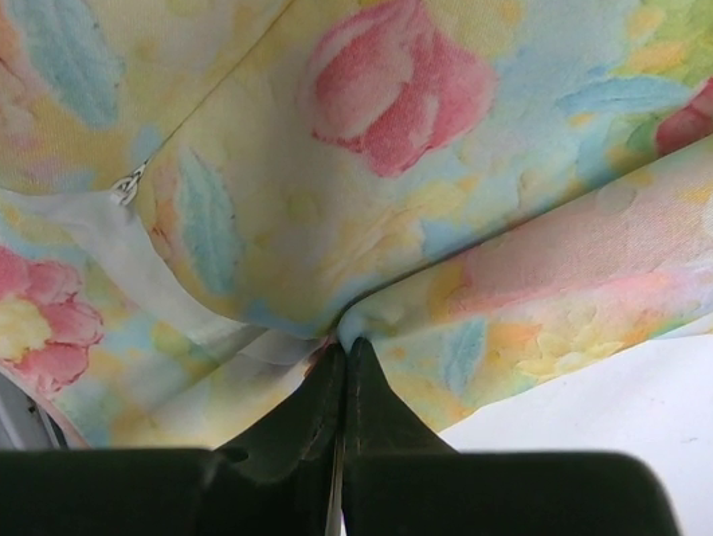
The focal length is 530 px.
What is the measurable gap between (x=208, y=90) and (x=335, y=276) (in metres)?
0.052

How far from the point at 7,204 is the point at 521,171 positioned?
4.47 inches

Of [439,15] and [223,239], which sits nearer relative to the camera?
[439,15]

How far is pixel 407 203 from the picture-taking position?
0.120m

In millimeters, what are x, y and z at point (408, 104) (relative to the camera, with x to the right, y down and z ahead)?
(10, -32, 103)

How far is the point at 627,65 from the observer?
0.101 m

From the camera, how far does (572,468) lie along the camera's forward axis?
32 millimetres

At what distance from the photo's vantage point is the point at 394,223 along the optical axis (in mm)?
124

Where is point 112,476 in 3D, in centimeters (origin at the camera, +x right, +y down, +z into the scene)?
(-1.5, 1.3, 3.3)

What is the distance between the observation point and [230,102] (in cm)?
10.6

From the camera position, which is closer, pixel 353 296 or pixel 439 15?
pixel 439 15

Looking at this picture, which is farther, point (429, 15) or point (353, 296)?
point (353, 296)

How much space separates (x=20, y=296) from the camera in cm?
13.5

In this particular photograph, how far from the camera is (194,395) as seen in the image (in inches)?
6.21

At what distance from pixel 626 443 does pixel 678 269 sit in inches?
5.71

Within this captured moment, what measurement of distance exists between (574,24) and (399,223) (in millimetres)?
53

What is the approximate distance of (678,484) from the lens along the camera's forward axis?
27.8cm

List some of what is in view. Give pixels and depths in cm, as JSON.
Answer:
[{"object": "skirt", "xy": [394, 83], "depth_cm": 10.0}]
